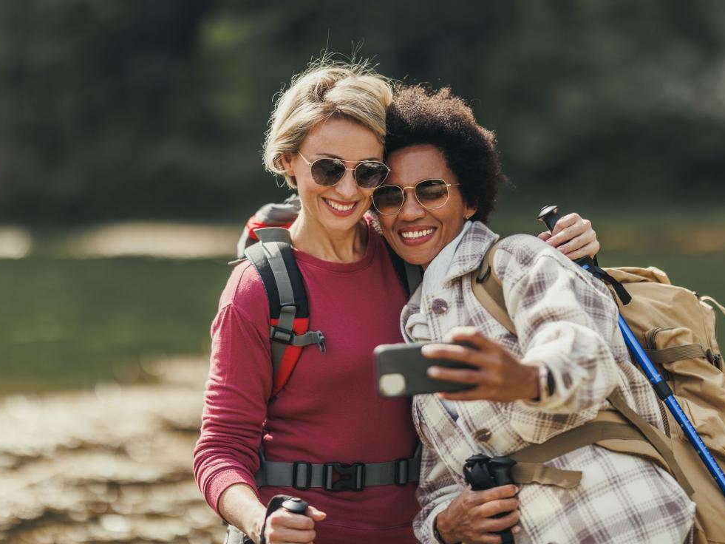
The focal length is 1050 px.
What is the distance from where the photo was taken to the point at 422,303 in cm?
272

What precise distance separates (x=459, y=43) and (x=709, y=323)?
35.3 meters

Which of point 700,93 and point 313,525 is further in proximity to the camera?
point 700,93

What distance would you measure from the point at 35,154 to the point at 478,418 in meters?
37.1

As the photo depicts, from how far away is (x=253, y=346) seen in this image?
2.73 meters

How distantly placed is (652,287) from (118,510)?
188 inches

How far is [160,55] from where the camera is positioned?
39524 millimetres

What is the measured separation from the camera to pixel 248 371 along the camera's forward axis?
108 inches

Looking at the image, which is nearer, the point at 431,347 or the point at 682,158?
the point at 431,347

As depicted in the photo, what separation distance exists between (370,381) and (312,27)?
115ft

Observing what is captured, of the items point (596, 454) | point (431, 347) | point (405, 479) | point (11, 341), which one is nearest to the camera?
point (431, 347)

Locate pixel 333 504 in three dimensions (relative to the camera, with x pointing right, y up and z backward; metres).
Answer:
(-0.08, -0.63, -2.86)

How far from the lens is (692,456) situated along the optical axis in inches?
103

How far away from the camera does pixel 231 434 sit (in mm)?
2733

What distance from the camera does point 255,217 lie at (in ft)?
10.6

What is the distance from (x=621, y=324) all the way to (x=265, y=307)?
0.94 m

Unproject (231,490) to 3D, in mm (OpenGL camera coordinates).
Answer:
(-320, -535, -2583)

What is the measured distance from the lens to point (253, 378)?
2.74 meters

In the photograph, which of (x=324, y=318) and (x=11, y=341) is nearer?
(x=324, y=318)

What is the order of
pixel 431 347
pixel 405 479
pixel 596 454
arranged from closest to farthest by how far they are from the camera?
pixel 431 347 → pixel 596 454 → pixel 405 479

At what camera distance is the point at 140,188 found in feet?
117

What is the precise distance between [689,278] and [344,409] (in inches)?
573

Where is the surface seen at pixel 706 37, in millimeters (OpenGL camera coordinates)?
(12781, 8710, -38596)
